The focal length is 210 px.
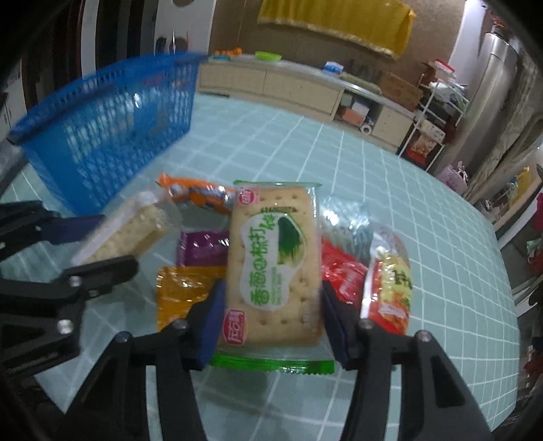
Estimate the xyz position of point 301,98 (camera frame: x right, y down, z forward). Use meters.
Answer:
(0.201, -0.951, 1.262)

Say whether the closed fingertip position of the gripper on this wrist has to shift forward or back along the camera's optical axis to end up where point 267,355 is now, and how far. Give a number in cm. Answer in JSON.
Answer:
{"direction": "back", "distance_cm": 3.7}

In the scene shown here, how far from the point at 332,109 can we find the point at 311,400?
158.5 cm

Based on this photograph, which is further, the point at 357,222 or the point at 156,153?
the point at 156,153

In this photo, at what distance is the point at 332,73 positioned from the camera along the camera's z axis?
1.105 metres

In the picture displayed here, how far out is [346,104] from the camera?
49.32 inches

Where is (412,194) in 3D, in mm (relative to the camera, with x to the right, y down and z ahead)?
(242, -63, 298)

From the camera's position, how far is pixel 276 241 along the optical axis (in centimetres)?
11.9

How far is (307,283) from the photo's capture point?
4.17 inches

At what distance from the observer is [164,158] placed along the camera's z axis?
229mm

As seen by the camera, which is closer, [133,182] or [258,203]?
[258,203]

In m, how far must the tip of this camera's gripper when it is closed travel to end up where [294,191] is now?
0.065

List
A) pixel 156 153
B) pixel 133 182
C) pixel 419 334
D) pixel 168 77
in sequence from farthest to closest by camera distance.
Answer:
pixel 156 153 → pixel 133 182 → pixel 168 77 → pixel 419 334

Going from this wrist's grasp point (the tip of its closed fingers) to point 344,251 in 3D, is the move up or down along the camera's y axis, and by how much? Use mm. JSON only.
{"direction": "up", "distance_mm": 20}

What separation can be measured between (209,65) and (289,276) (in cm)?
171.5

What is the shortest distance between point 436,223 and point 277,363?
332mm

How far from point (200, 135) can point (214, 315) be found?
10.83 inches

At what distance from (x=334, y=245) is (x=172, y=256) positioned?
13.1 cm

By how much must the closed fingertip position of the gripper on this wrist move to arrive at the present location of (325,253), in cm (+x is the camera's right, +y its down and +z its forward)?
(3.8, -1.9, 2.3)

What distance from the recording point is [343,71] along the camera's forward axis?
1.162 metres

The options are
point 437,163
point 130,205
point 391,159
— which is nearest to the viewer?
point 130,205

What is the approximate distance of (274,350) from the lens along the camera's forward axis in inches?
3.65

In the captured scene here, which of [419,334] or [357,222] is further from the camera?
[357,222]

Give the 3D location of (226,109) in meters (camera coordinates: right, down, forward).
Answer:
(-0.091, -0.238, 0.350)

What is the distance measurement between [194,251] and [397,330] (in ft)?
0.538

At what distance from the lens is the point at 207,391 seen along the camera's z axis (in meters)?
0.102

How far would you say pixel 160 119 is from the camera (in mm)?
191
